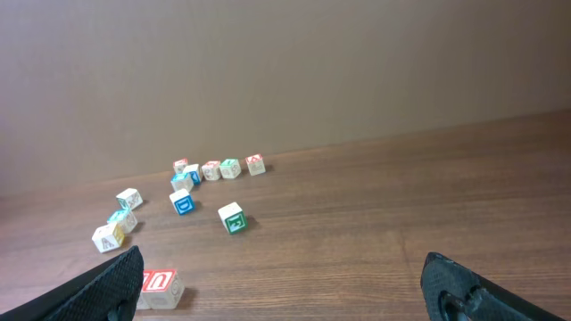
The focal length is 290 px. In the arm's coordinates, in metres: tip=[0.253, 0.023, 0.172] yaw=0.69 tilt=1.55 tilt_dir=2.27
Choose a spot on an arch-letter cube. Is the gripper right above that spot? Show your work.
Arch-letter cube: at (108, 236)
Spot straight below the gripper: below the picture
Offset right in the picture ≈ -0.307 m
Offset up in the picture ≈ 0.270 m
Picture right, in the arm's axes = (cos(yaw), sin(yaw)) = (cos(0.69), sin(0.69)) = (0.771, 0.637)
Picture up, in the arm's axes = (-sin(yaw), cos(yaw)) = (-0.637, 0.771)
Move = offset right × picture right + offset up × picture up = -0.307 × (0.771, 0.637) + 0.270 × (-0.637, 0.771) = (-0.409, 0.013) m
Goal = tip + move = (0.253, 0.023) + (-0.409, 0.013) = (-0.156, 0.036) m
Length of the move = √((-0.409)² + 0.013²) = 0.409 m
Lined up (within 0.02 m)? 0.409 ≥ 0.02, so no
